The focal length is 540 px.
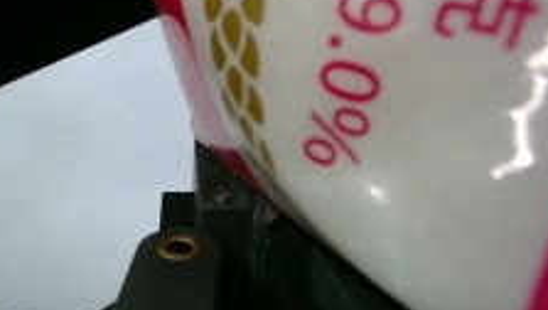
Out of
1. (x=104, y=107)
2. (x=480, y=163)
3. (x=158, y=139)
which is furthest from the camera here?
(x=104, y=107)

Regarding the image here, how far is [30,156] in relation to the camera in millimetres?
329

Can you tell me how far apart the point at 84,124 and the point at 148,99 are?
47mm

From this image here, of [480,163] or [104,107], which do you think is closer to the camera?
[480,163]

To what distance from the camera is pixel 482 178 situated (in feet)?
0.176

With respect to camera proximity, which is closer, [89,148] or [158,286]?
[158,286]

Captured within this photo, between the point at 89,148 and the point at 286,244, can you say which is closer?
the point at 286,244

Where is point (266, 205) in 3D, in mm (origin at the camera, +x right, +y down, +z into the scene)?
(-1, 7, 82)

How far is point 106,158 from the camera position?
1.025 ft

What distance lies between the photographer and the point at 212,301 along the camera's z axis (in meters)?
0.065

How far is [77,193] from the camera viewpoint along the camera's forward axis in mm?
291

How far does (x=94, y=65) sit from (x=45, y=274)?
216 millimetres

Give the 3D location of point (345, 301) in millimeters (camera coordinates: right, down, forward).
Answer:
(8, 17, 67)

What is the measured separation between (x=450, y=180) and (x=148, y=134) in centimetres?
28.6

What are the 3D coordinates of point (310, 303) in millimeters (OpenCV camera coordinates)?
(5, 21, 80)

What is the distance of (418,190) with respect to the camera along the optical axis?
5.8cm

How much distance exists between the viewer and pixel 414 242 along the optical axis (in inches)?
2.37

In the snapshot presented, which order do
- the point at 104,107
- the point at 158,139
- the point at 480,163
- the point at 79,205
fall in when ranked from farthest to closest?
the point at 104,107 > the point at 158,139 > the point at 79,205 > the point at 480,163

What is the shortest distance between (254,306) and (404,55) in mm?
48

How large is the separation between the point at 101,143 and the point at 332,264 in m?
0.279

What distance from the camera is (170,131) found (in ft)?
1.060

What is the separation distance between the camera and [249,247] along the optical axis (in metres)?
0.083
